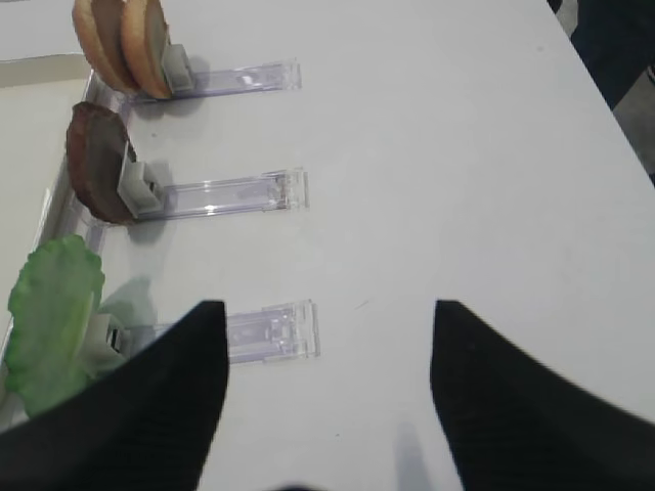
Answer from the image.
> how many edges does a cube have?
a cube has 12 edges.
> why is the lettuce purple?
the lettuce is actually green, not purple.
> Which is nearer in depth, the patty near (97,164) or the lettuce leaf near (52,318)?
lettuce leaf
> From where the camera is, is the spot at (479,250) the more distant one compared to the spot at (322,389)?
Yep.
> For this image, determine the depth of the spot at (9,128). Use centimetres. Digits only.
47.8
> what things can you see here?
i can see two bun pieces, a brown patty, a green lettuce leaf, small white blocks, clear plastic strips and dark gripper fingers on a white table.
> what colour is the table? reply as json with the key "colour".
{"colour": "white"}
